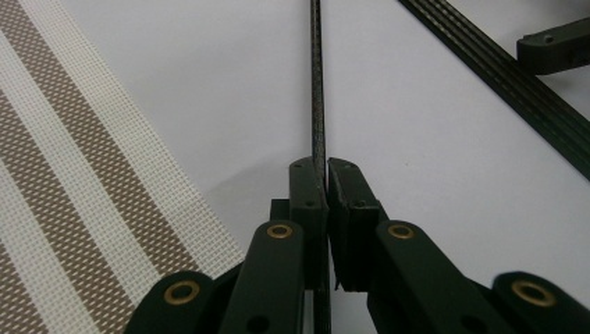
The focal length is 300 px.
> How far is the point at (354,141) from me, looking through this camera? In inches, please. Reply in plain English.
From where the picture was taken, the point at (354,141) is about 5.1 inches away.
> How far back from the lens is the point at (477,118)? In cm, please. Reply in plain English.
The point at (477,118) sits 14.1 centimetres from the camera.
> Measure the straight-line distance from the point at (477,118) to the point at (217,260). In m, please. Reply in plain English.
distance from the point at (477,118) to the point at (217,260) is roughly 0.131 metres
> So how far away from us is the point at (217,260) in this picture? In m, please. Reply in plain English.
The point at (217,260) sits 0.105 metres from the camera.
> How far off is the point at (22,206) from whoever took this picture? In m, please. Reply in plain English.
Seen from the camera, the point at (22,206) lies at a depth of 0.104 metres.
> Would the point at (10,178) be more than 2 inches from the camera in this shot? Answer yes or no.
Yes
